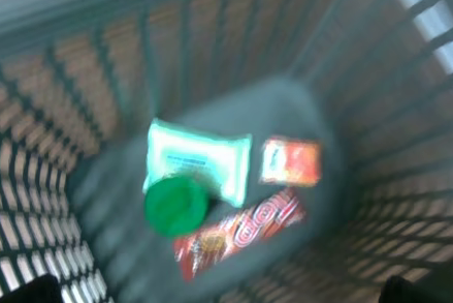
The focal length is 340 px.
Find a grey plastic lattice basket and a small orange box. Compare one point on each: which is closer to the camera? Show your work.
Grey plastic lattice basket: at (35, 76), depth ≈ 24.6 cm
Small orange box: at (292, 155), depth ≈ 43.9 cm
Comparison: 24.6 < 43.9
Answer: grey plastic lattice basket
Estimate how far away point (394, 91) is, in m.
0.355
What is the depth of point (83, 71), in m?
0.269
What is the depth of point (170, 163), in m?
0.426
